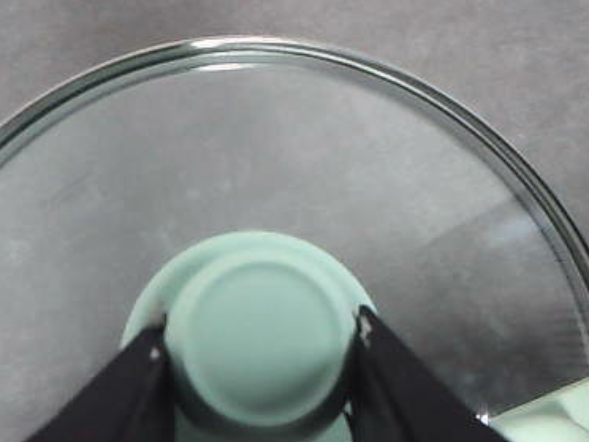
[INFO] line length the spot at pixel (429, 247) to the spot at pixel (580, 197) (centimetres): 9.6
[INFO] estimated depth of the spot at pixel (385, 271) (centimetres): 38.5
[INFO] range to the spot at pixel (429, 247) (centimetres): 38.8
